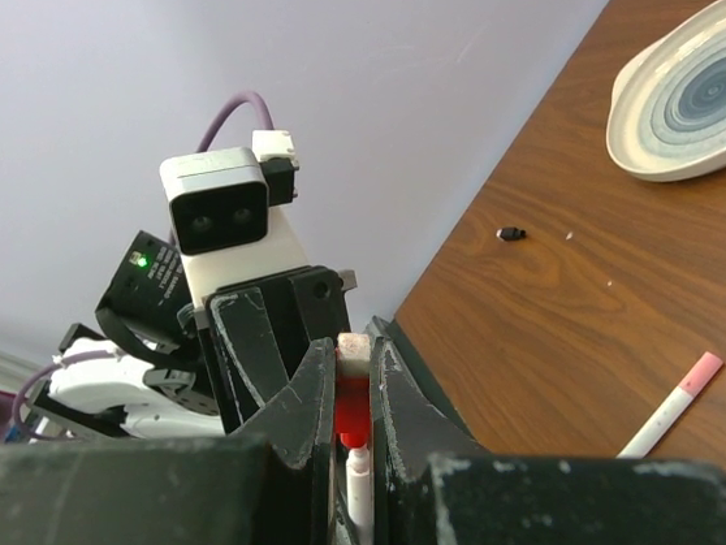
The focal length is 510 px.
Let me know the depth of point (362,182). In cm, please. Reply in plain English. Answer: Point (362,182) appears at a camera distance of 72.0 cm.
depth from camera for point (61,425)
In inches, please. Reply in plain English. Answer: Relative to the camera, point (61,425) sits at a depth of 19.6 in.
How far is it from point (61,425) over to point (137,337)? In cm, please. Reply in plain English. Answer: Between point (61,425) and point (137,337), the distance is 27.2 cm.
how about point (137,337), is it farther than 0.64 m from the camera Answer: No.
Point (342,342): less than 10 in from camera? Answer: Yes.
